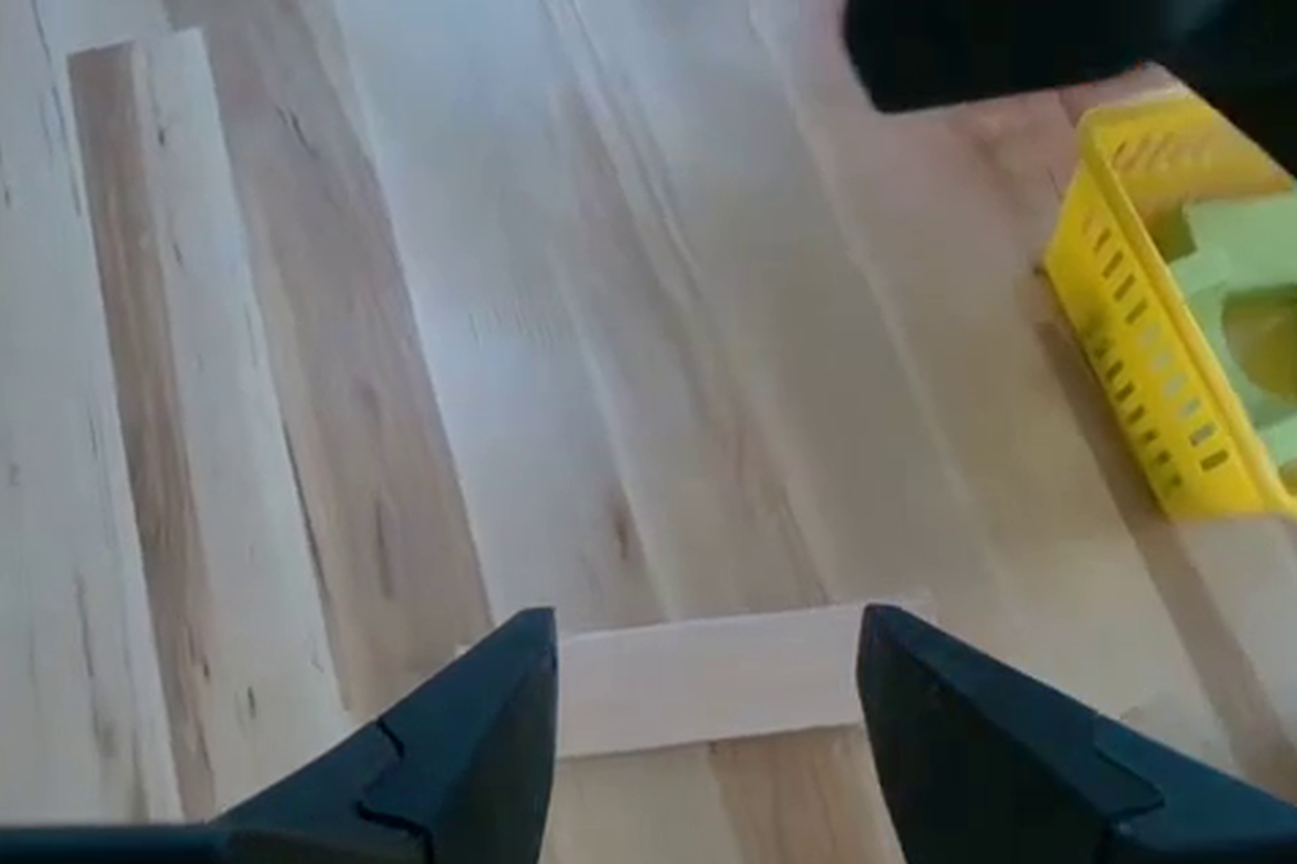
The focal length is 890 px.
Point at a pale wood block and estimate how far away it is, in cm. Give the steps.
Pixel: (707, 671)
Edges: (703, 619), (718, 740)
Size in pixels = √((718 − 703)² + (740 − 619)²) = 122 px
True size ≈ 3.2 cm
Distance = focal length × true size ÷ size in pixels = 890 × 3.2 ÷ 122 = 23.3 cm
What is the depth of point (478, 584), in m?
0.24
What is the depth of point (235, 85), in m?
0.29
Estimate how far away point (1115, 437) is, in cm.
26.0
